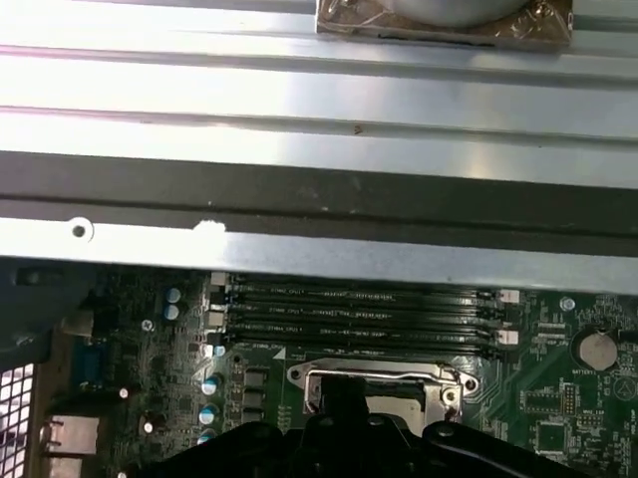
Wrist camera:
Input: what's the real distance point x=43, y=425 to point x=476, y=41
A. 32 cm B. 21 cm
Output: A. 32 cm
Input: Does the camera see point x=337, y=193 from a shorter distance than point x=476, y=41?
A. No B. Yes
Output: B. Yes
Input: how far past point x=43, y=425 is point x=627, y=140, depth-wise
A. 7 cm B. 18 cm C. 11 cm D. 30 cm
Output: A. 7 cm
